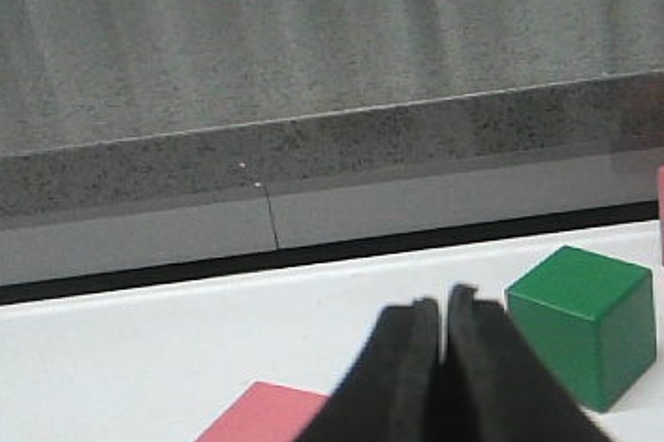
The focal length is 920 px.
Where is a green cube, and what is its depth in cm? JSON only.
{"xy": [582, 307], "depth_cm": 39.1}
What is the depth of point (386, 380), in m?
0.090
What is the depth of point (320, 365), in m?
0.465
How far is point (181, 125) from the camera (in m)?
0.542
